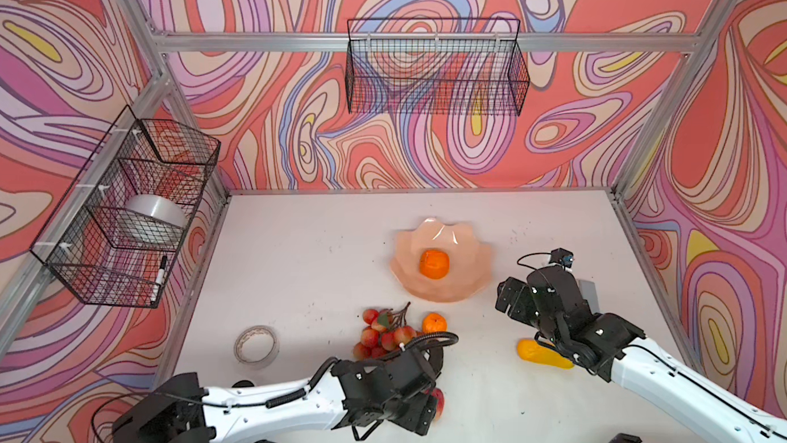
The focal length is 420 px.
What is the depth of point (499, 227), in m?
1.144
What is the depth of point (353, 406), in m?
0.554
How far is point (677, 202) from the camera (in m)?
1.022
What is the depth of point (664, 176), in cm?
107.5
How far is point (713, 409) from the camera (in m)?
0.459
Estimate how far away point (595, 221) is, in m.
1.177
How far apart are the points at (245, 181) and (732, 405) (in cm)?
120.8
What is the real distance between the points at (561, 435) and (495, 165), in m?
0.723
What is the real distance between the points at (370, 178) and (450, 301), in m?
0.479
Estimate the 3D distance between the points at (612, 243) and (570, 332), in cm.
62.3
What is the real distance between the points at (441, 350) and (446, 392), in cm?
8.6
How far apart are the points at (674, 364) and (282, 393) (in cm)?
48.0
